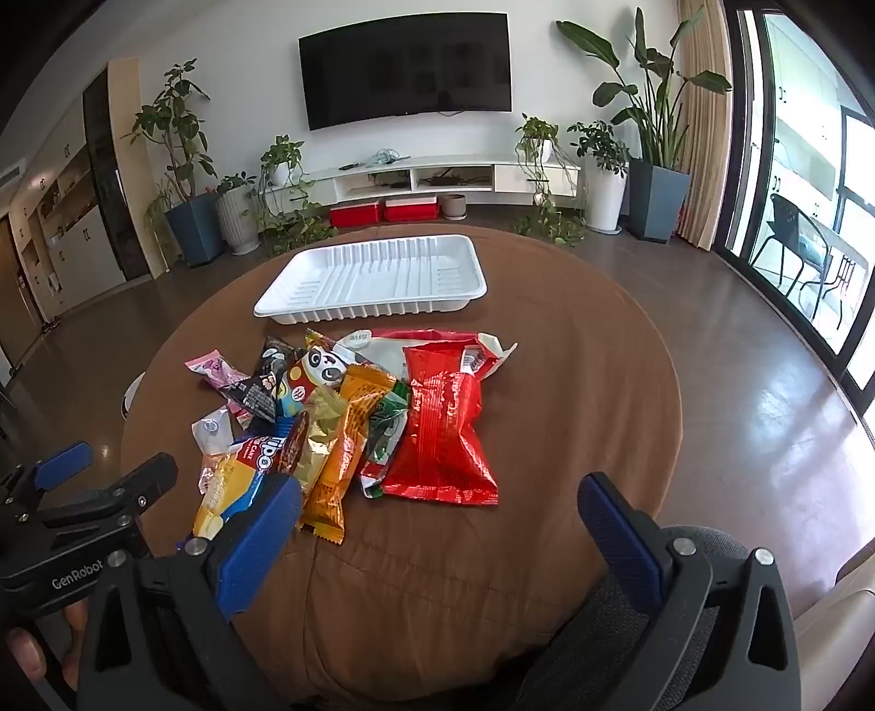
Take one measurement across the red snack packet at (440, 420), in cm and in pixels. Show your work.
True span ≈ 10.9 cm
Edges: (440, 343), (440, 500)
Span in pixels = 500 - 343 = 157 px
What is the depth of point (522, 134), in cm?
182.2
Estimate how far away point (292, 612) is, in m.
0.151
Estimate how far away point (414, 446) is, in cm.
20.3
